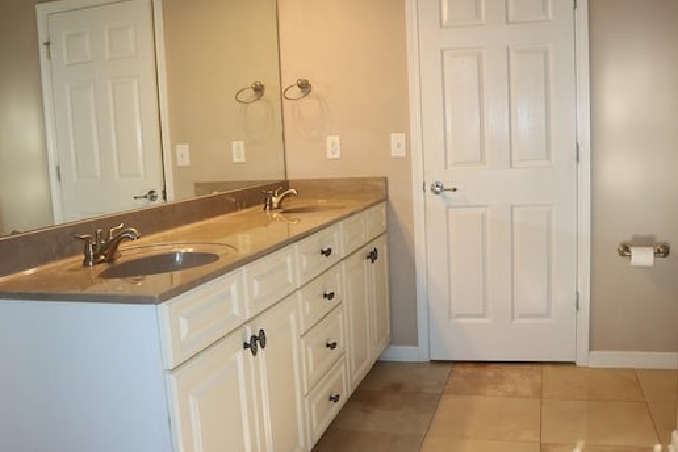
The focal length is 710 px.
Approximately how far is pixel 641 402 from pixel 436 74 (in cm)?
171

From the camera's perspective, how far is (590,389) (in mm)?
3089

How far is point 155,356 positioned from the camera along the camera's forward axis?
1.53 meters

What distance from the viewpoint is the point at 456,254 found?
3.44m

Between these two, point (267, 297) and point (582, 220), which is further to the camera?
point (582, 220)

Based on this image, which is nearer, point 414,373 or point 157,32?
point 157,32

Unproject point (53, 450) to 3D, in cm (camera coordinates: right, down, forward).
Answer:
(-67, 53, 166)

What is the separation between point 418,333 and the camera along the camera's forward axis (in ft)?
11.6

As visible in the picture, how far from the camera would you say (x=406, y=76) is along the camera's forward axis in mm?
3375

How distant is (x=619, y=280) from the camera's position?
3281 millimetres

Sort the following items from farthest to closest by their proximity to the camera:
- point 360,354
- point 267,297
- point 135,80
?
point 360,354, point 135,80, point 267,297

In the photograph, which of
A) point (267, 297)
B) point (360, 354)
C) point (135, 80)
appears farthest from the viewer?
point (360, 354)

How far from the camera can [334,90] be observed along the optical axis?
3.48 meters

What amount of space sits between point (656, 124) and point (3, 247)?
267 cm

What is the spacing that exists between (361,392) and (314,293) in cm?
93

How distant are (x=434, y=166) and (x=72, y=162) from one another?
177 cm

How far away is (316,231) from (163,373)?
3.33ft

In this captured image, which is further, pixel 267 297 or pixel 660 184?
pixel 660 184

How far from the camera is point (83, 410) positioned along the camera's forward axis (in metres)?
1.62

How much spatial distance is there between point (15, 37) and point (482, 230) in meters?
2.20

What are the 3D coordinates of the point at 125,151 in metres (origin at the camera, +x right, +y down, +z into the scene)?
(-0.72, -0.25, 2.41)

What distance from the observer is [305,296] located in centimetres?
234

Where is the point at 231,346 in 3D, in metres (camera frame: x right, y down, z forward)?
(-0.28, 0.31, 1.82)
